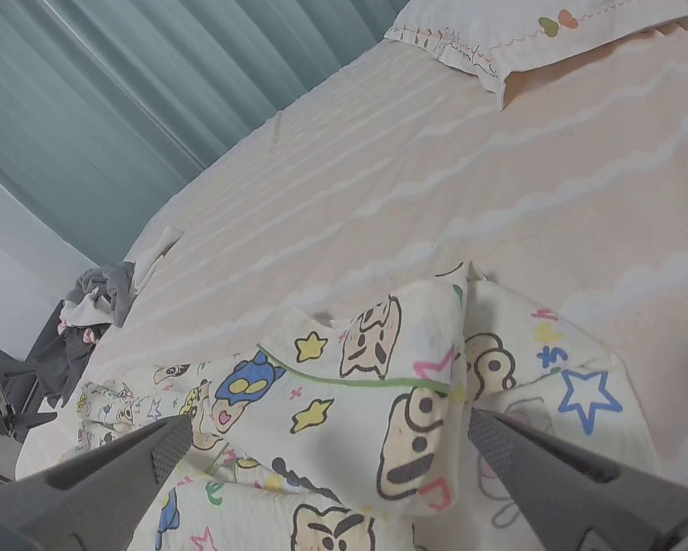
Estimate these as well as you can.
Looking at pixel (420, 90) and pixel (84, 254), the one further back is pixel (84, 254).
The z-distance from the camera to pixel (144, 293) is 56.2 cm.
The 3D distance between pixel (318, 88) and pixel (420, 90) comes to 70.1 cm.
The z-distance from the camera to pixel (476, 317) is 12.8 cm.
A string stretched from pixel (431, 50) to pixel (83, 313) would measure 97.0 cm.
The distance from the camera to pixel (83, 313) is 58.7 cm.
